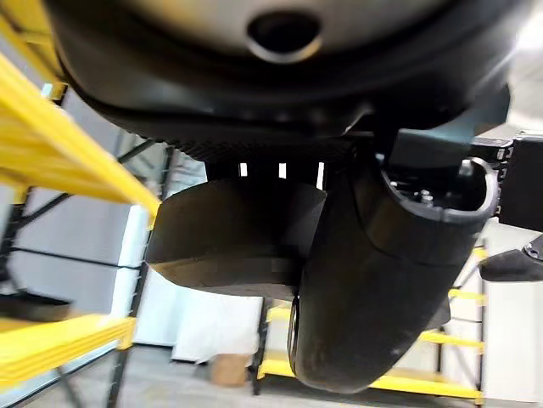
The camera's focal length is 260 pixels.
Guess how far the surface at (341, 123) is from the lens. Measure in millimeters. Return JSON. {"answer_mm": 54}
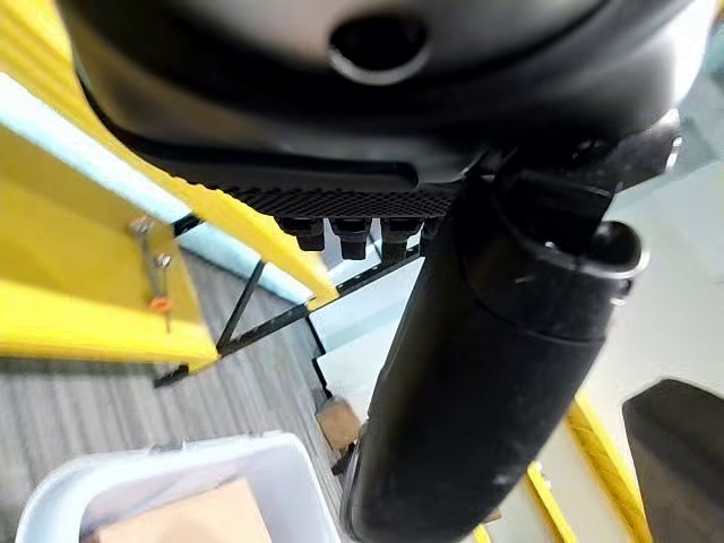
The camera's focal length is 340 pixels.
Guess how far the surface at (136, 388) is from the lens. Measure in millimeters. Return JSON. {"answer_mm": 787}
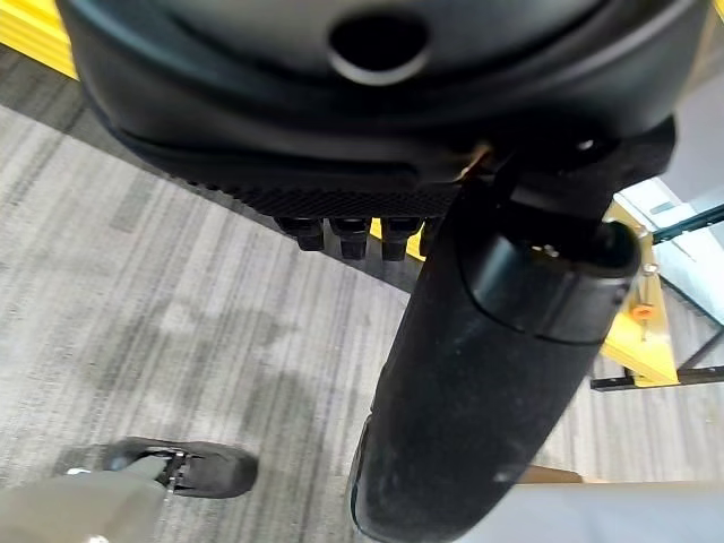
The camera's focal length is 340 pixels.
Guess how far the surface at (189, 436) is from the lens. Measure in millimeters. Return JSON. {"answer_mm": 506}
